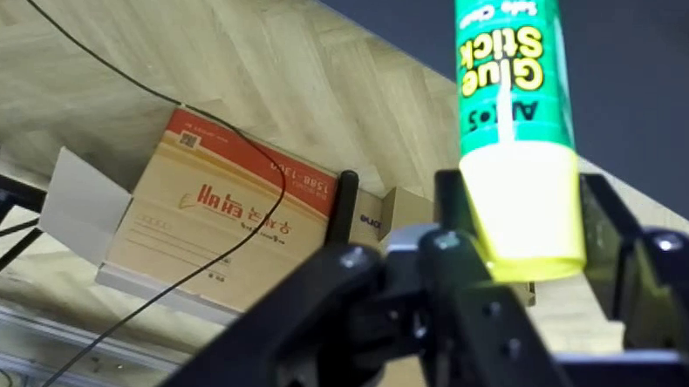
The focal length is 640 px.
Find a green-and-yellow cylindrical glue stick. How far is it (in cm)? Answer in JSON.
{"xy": [515, 112], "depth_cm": 15.9}
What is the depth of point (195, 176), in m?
1.363
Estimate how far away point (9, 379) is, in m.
2.576
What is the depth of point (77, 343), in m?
2.190
